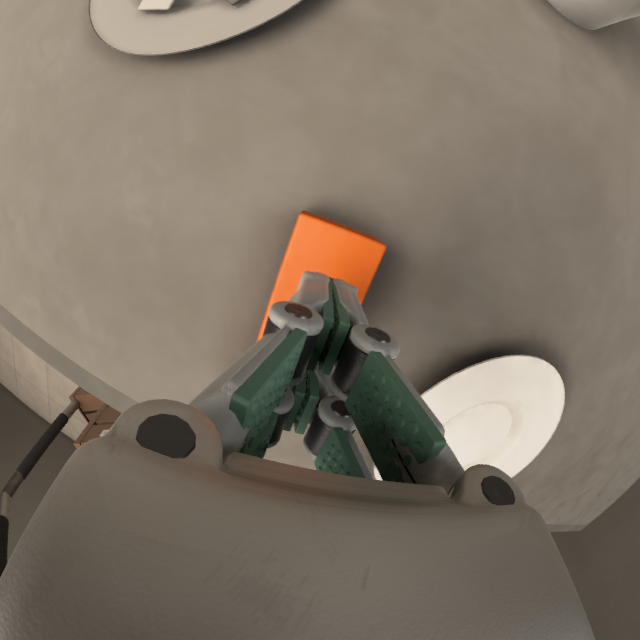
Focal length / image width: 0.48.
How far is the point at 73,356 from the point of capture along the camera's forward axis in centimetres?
21.8

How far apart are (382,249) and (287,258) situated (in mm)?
51

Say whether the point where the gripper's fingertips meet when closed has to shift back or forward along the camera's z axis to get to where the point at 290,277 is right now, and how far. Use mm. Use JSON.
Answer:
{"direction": "forward", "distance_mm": 36}

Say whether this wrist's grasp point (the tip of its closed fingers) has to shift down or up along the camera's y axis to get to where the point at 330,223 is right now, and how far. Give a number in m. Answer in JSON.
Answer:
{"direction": "up", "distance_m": 0.060}

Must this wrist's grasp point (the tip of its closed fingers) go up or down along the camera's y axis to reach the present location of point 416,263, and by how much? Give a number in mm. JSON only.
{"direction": "up", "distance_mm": 46}

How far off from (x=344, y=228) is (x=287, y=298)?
0.050 m

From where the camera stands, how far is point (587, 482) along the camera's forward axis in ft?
1.125

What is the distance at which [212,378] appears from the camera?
224 mm

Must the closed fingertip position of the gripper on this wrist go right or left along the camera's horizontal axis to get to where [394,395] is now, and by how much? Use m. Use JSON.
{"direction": "right", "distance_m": 0.021}

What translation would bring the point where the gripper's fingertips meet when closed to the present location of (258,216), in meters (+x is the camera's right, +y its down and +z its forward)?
(-0.034, -0.072, 0.046)

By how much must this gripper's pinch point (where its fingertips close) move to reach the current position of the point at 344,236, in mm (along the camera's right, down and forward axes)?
(16, -53, 27)

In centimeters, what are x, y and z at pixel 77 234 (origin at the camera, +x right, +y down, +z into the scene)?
(-18.2, -6.4, 17.3)

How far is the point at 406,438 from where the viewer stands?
6.1 cm

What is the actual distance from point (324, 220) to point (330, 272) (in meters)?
0.028

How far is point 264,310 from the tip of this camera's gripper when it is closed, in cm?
8.1

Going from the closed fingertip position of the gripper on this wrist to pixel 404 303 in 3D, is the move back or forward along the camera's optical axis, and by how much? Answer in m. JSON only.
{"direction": "forward", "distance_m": 0.071}

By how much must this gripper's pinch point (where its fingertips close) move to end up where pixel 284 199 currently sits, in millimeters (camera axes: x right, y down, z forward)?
(-18, -81, 42)

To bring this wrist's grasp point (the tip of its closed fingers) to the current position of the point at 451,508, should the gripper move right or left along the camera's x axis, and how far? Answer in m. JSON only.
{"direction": "right", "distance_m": 0.023}

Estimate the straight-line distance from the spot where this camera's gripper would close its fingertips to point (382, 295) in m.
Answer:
0.085

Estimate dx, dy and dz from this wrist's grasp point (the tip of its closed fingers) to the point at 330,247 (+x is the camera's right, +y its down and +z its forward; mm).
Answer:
(9, -47, 29)
